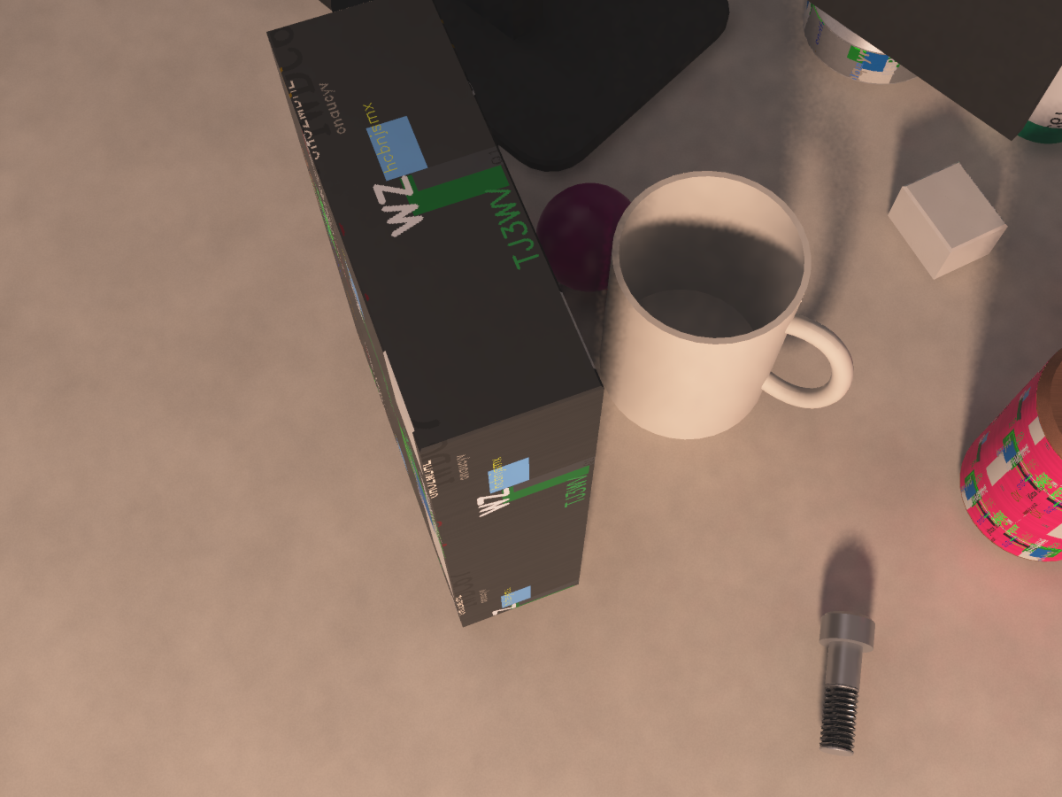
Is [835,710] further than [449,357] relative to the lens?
Yes

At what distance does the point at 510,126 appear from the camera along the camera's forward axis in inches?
26.99

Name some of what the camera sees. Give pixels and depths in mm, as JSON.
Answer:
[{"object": "mug", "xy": [711, 287], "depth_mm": 642}, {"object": "bolt", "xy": [842, 677], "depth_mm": 553}]

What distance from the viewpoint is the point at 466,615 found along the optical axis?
0.563 metres

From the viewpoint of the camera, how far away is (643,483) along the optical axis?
611 mm

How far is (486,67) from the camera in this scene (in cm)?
70.2

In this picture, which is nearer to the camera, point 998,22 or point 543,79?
point 998,22

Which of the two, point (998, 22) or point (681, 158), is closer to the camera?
point (998, 22)

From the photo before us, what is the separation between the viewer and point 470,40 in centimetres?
71.0

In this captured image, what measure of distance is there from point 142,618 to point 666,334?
0.945 ft

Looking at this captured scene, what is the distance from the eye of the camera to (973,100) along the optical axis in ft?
1.689

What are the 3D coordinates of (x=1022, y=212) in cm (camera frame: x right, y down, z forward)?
(27.4, -10.3, 67.4)

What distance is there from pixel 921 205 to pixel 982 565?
0.623 feet

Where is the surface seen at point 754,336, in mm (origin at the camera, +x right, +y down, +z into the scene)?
(96, -27, 519)

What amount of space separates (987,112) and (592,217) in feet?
0.626

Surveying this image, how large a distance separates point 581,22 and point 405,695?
1.313ft

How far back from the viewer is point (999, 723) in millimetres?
564

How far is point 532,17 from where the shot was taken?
0.708m
